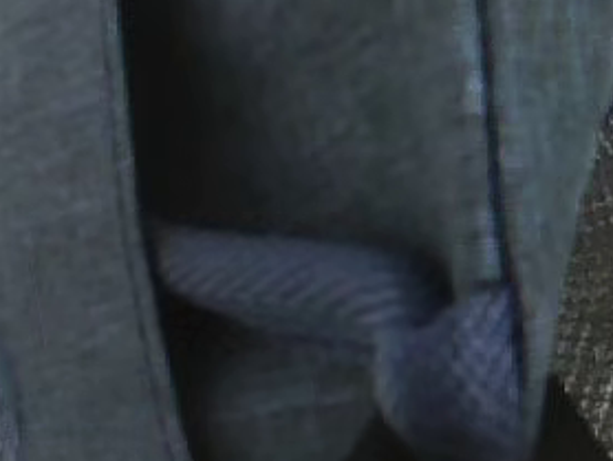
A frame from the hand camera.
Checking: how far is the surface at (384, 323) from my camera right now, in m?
0.100 meters
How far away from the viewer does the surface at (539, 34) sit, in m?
0.096 meters
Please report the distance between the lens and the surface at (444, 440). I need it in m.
0.094 meters
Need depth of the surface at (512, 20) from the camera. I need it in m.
0.095 meters
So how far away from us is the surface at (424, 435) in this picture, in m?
0.098 meters
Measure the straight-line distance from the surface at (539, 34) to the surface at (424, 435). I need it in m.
0.037 meters
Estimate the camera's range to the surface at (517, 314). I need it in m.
0.093 meters
